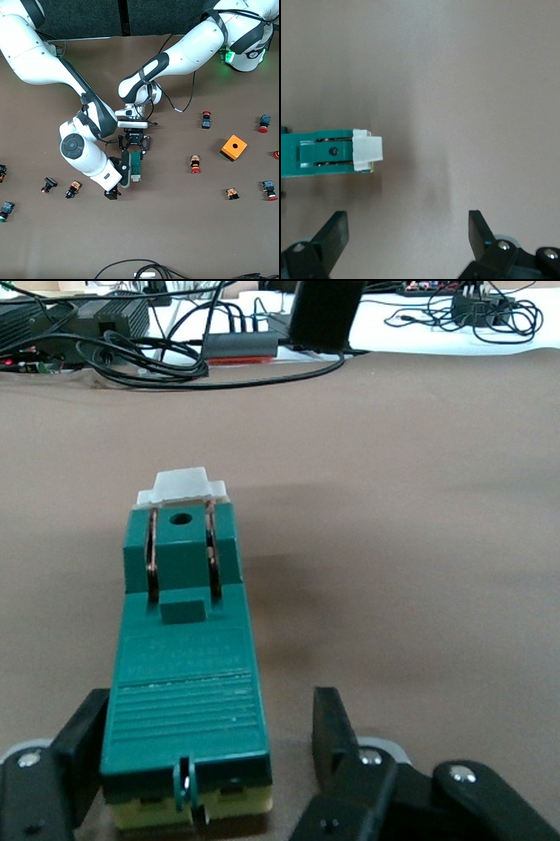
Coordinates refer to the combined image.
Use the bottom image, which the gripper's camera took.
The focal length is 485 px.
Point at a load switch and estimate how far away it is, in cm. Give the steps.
Location: (184, 680)
Opposite edges: (117, 655), (253, 640)
Span in the image = sqrt((253 - 117)^2 + (655 - 640)^2) = 137 px
Physical span ≈ 4.2 cm
Distance from the camera = focal length * physical span / span in the image = 485 * 4.2 / 137 = 14.9 cm
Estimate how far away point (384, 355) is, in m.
0.591
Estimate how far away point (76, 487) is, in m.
0.314
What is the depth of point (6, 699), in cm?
17.3
